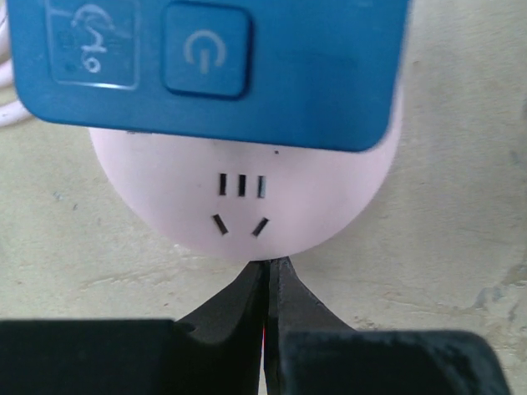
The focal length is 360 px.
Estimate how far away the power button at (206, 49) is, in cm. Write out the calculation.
Real span ~ 1.2 cm
Edge pixels: (164, 46), (248, 52)
Span in pixels = sqrt((248 - 164)**2 + (52 - 46)**2) = 84 px
Distance from the camera = focal length * real span / span in pixels = 360 * 1.2 / 84 = 5.1 cm
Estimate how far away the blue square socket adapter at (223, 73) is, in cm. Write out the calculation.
Real span ~ 5.9 cm
Edge pixels: (14, 73), (397, 73)
Span in pixels = 397 - 14 = 383 px
Distance from the camera = focal length * real span / span in pixels = 360 * 5.9 / 383 = 5.5 cm
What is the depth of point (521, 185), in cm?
15.2
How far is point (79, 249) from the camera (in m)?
0.155
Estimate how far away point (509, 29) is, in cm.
13.4
